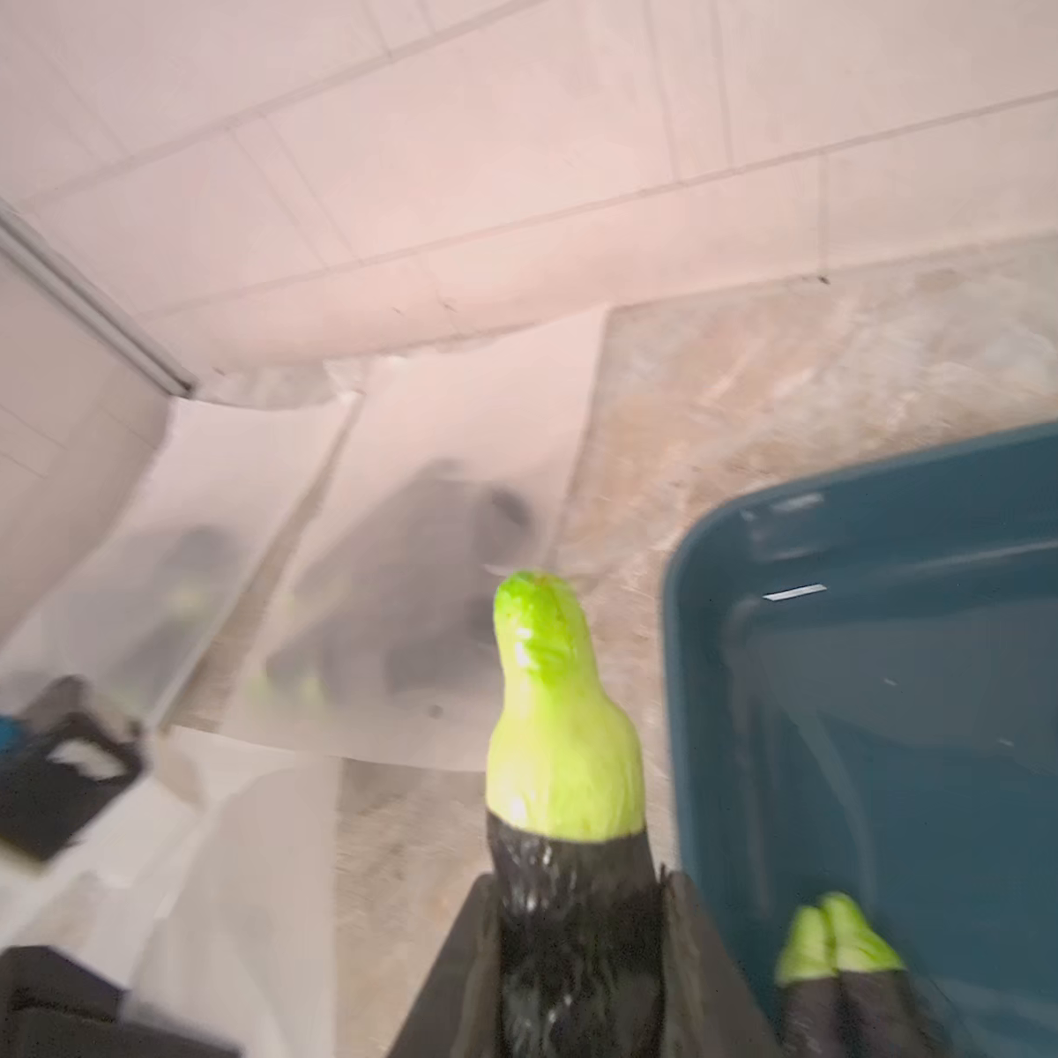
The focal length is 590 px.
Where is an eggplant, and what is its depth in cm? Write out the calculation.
Position in the image: (566, 784)
Endpoints: (487, 820), (643, 811)
Apparent span = √((643 − 487)² + (820 − 811)²) = 156 px
Physical span ≈ 2.1 cm
Depth = focal length × physical span ÷ apparent span = 590 × 2.1 ÷ 156 = 7.9 cm
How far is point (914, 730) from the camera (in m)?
0.282
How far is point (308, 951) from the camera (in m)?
0.336
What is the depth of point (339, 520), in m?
0.496
